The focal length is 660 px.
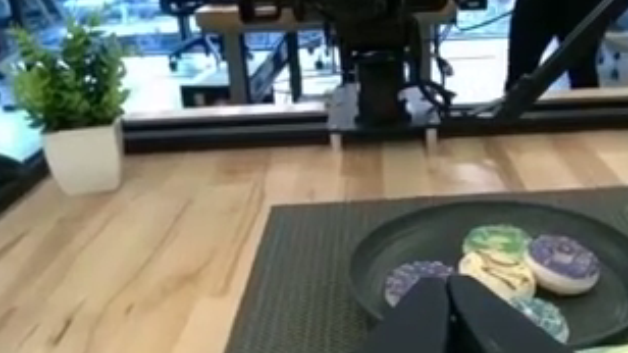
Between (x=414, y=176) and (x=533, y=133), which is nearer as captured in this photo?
(x=414, y=176)

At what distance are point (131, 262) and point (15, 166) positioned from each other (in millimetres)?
240

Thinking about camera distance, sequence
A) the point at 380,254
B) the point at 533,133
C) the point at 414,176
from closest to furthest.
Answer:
1. the point at 380,254
2. the point at 414,176
3. the point at 533,133

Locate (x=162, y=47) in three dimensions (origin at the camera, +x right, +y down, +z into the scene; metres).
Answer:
(-0.866, -0.743, 3.981)

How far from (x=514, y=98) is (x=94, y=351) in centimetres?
51.3

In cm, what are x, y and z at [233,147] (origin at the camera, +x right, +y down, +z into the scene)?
(-9.0, -3.2, 77.7)

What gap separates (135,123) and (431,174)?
1.279ft

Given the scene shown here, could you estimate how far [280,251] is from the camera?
519 mm

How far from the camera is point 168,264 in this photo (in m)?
0.519

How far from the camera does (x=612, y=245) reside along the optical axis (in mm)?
438

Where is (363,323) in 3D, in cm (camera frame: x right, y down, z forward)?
(3.2, 9.3, 41.4)

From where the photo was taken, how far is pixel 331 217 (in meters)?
0.573

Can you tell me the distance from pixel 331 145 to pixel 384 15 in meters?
0.181

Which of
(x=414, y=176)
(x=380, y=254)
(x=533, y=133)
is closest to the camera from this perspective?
(x=380, y=254)

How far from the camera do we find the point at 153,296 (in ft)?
1.554

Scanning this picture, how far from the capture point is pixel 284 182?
66.4 cm

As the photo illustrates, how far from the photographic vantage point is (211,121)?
829mm

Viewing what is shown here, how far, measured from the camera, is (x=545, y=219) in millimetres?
482

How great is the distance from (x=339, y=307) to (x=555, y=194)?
0.254 meters

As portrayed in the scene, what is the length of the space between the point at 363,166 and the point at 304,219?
138mm

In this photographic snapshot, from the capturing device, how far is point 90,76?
25.28 inches

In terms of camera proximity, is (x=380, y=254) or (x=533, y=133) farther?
(x=533, y=133)
